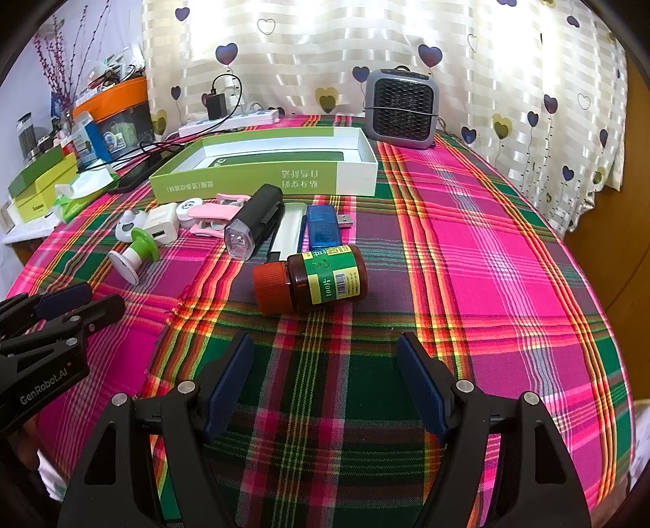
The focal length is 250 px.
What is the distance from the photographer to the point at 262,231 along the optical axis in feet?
0.558

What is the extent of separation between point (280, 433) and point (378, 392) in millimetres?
48

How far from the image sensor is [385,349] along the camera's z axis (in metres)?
0.120

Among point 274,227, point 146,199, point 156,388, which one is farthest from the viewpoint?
point 146,199

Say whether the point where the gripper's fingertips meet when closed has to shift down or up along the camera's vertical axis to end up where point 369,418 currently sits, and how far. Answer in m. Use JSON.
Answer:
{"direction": "down", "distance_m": 0.028}

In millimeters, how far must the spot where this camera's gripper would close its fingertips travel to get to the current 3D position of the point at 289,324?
21

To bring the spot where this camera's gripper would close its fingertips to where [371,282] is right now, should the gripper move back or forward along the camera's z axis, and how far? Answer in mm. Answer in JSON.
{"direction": "forward", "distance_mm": 24}

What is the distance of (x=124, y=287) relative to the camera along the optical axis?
0.485 feet

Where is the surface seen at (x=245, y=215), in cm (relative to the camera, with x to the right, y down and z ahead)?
(-5.3, -3.9, 16.1)

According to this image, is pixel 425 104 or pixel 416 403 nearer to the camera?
pixel 416 403

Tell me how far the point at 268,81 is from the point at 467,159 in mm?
503

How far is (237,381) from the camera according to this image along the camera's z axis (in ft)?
0.293

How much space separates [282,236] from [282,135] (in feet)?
0.729

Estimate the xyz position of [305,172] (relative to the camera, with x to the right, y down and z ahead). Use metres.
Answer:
(-0.016, -0.090, 0.212)

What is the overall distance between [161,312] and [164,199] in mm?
159

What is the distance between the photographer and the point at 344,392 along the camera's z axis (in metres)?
0.105

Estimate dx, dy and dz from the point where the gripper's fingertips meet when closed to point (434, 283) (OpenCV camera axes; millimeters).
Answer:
(71, -29, 23)

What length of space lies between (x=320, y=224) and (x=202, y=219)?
0.096 meters

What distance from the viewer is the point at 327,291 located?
0.121 m

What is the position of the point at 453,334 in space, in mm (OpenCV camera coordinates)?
(74, 35, 125)

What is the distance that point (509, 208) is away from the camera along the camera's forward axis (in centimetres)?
23.2

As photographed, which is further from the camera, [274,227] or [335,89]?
[335,89]

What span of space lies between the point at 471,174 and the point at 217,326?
36.7 centimetres

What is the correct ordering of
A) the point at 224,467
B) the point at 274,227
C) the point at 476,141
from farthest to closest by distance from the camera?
1. the point at 476,141
2. the point at 274,227
3. the point at 224,467

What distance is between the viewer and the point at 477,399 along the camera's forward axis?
0.203ft

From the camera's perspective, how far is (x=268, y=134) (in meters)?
0.311

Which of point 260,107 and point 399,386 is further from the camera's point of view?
point 260,107
